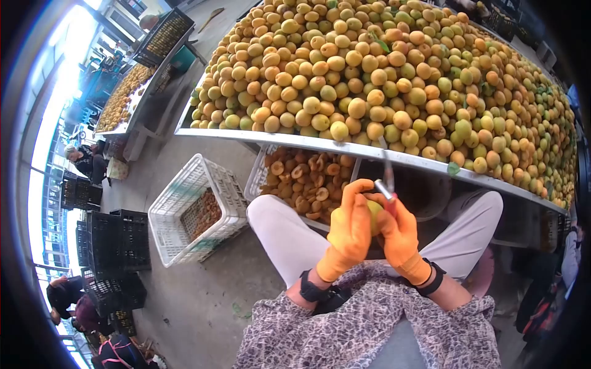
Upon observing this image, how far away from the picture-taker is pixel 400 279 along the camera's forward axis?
0.848ft

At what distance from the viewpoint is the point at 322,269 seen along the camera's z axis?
0.276m

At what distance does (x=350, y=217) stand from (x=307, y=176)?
431 mm

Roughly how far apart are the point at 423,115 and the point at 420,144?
3.02 inches

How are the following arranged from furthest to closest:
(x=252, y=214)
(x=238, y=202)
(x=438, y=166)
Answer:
(x=238, y=202) > (x=252, y=214) > (x=438, y=166)

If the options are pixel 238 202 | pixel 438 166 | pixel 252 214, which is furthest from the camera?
pixel 238 202

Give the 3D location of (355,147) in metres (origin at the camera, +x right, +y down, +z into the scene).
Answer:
(0.120, -0.083, 0.412)

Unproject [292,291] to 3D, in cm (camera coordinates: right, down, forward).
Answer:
(-1.9, 19.9, 30.8)

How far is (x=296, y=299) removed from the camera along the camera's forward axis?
0.963ft

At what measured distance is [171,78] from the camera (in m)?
1.350

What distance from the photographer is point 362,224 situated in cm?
23.2

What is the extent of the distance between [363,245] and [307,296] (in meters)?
0.142

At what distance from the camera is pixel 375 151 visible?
1.306ft

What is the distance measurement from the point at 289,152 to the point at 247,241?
18.46 inches

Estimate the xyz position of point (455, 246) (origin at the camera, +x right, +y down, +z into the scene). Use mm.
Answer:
(372, 152, 329)

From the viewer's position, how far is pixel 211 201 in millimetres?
953

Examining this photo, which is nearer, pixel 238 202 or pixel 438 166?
pixel 438 166

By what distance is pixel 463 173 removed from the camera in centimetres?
33.6

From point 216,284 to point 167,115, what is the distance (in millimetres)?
1246

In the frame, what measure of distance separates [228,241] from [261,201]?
52.6 centimetres

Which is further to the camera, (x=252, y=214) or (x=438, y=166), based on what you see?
(x=252, y=214)

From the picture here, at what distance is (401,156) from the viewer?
0.382 m
